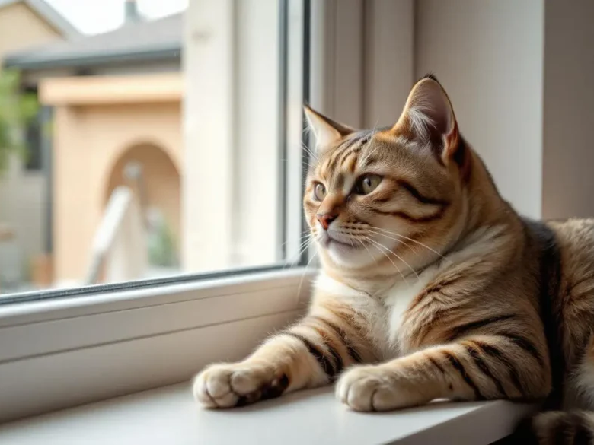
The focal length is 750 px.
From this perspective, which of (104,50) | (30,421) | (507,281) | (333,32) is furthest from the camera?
(104,50)

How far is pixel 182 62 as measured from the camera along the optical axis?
2473 mm

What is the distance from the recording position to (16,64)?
2.85 m

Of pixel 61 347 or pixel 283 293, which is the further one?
pixel 283 293

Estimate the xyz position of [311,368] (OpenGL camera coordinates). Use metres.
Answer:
(0.02, -0.21, -1.10)

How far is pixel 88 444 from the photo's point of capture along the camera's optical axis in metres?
0.84

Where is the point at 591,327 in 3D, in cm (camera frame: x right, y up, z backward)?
(44, -16, -115)

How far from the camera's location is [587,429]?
0.97 m

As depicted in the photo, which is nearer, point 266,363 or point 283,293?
point 266,363

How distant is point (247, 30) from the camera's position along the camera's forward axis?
1642 mm

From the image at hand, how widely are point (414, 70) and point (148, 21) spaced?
0.75m

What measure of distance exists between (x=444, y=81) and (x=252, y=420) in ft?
2.89

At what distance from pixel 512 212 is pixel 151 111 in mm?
2495

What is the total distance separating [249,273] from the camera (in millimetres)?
1308

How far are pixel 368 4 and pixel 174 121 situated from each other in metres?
2.11

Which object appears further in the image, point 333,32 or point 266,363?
point 333,32

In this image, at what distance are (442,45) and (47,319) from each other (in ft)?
3.21

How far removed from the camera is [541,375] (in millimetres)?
1054

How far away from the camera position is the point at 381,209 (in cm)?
115

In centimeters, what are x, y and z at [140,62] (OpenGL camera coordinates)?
(-58, 60, -279)

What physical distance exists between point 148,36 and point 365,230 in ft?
4.34

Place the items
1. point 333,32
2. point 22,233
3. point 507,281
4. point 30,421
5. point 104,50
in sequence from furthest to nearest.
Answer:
point 22,233 > point 104,50 > point 333,32 > point 507,281 > point 30,421

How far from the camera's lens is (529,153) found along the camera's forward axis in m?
1.43
